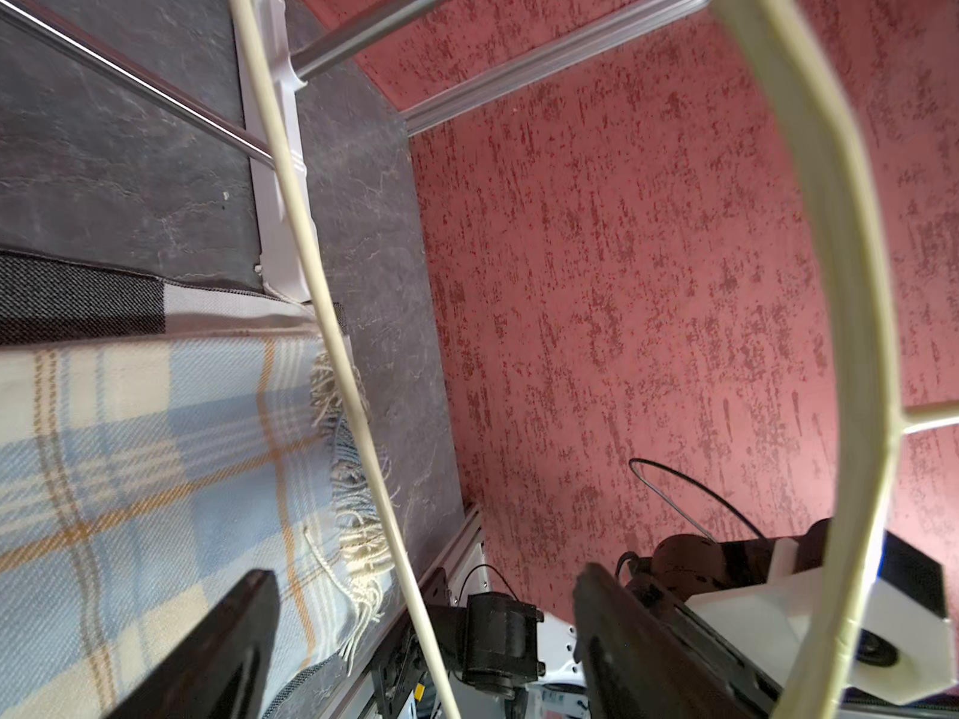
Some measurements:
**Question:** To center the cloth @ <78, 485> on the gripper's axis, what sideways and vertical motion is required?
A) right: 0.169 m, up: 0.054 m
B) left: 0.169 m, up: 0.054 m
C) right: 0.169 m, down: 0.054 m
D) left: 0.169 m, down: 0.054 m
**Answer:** D

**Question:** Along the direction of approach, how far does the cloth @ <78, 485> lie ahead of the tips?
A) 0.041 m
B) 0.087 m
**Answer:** B

